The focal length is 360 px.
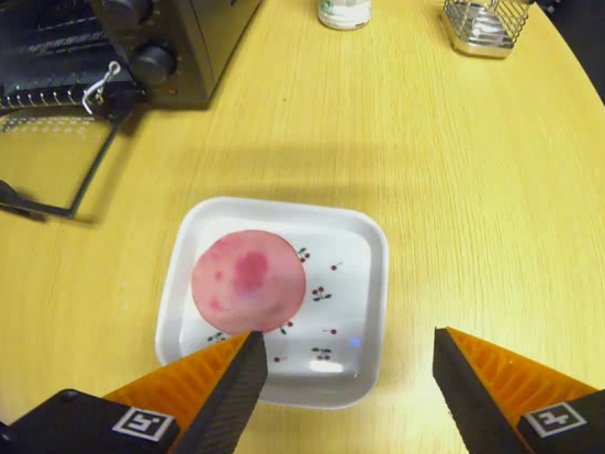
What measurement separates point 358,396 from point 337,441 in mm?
46

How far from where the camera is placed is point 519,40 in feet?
1.125

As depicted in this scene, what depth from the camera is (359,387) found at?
8.61 inches

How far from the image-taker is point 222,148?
0.311 metres

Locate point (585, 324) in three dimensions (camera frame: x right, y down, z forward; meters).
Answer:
(0.220, 0.099, 0.212)

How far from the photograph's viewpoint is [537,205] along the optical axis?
25.8cm

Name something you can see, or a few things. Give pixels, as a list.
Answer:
- wire basket [485, 10]

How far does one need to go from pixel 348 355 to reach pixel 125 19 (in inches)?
12.23

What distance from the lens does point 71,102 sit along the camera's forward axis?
0.934 ft

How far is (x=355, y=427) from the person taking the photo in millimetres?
212

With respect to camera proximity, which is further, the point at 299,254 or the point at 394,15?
the point at 394,15

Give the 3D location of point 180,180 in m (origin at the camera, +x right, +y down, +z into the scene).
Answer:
(-0.108, -0.044, 0.302)

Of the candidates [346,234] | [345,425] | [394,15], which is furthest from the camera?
[394,15]

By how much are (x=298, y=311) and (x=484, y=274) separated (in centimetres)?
14.1

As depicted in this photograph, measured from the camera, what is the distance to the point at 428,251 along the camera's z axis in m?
0.256

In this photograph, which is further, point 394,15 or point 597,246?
point 394,15

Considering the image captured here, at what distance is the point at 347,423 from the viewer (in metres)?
0.214

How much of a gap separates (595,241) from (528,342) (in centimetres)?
12.3
